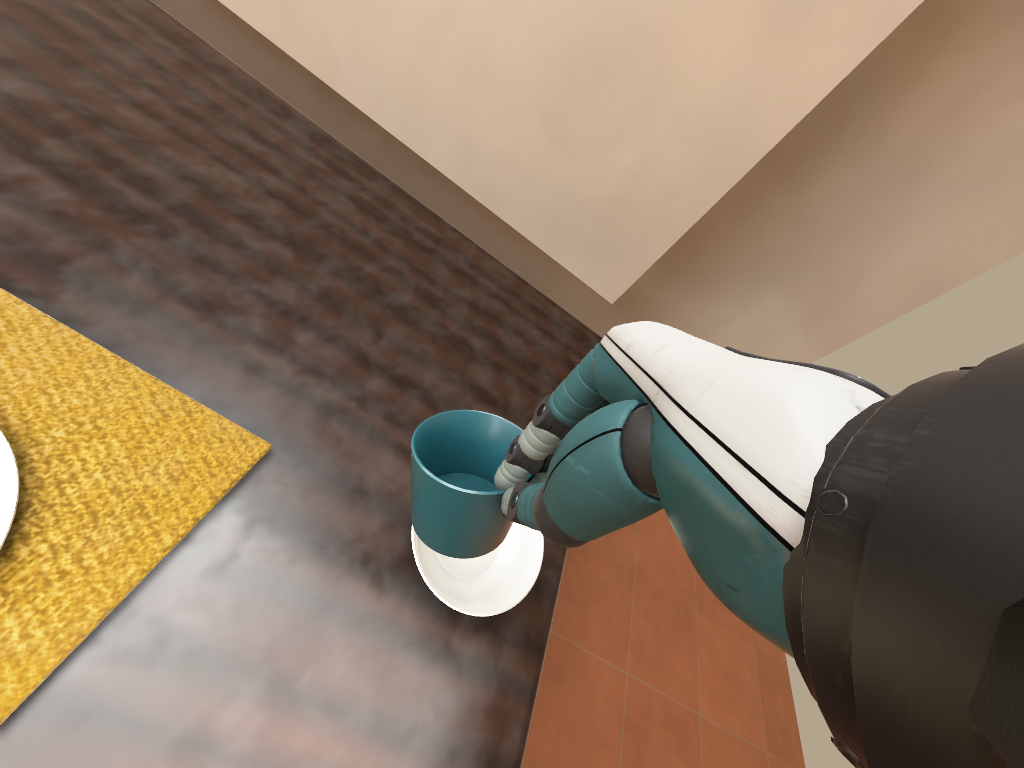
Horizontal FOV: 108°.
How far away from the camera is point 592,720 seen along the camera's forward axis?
1331mm

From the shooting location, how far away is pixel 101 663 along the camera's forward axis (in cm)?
30.0

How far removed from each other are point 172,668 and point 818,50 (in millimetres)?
1144

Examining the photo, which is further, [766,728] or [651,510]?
[766,728]

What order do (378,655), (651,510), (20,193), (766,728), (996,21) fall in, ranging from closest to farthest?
(651,510)
(378,655)
(20,193)
(996,21)
(766,728)

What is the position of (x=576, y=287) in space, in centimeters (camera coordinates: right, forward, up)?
(25.0, 144.1, 37.4)

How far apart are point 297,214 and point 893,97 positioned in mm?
1346

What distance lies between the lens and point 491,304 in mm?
792

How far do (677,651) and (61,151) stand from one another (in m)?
2.325

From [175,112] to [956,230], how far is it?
179.8 cm

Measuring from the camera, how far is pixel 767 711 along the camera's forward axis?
1732mm

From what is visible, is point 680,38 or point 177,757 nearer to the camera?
point 177,757

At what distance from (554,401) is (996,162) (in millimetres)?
1462

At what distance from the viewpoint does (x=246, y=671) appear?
1.108ft

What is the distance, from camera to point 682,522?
69mm

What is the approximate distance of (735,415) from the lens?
64 mm

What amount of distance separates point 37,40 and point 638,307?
58.88 inches

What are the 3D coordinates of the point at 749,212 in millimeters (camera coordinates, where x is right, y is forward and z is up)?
(708, 1109, 512)

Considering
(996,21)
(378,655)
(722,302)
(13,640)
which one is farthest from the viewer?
(722,302)

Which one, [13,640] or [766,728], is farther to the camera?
[766,728]

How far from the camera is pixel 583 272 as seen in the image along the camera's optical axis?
971 mm

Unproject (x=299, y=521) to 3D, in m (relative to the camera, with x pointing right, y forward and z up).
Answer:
(-0.239, 0.417, -0.154)

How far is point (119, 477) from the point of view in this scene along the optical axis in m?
0.354
